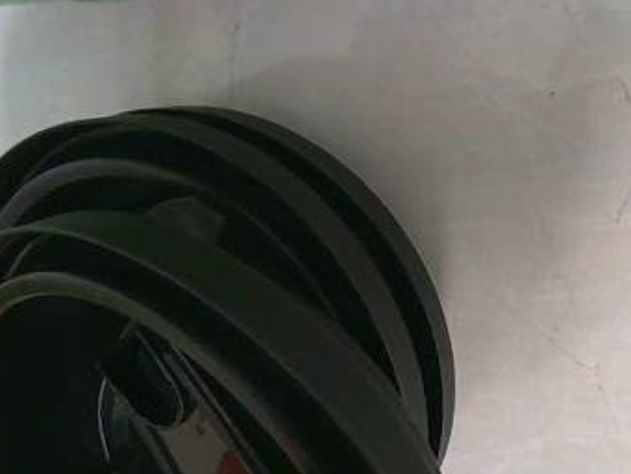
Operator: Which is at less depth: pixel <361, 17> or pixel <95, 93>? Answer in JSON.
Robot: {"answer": "pixel <361, 17>"}
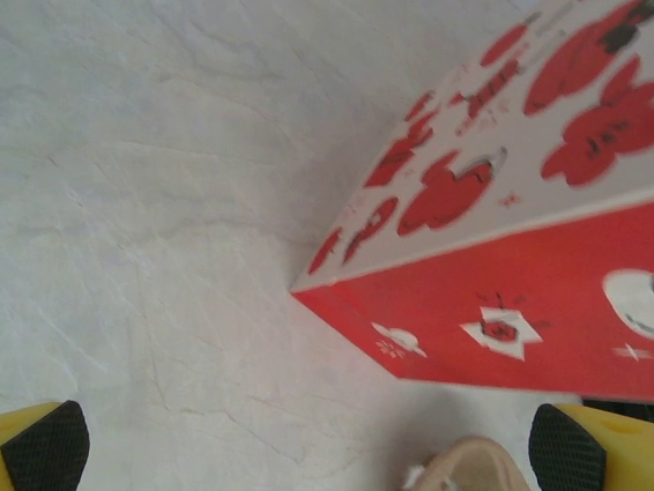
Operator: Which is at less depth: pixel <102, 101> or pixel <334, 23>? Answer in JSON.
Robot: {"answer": "pixel <102, 101>"}
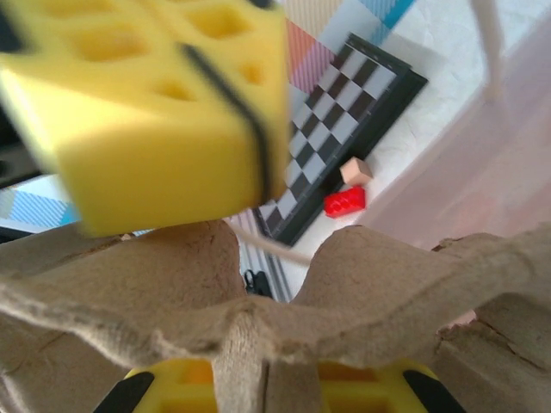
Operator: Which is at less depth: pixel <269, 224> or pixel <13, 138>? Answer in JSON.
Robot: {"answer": "pixel <13, 138>"}
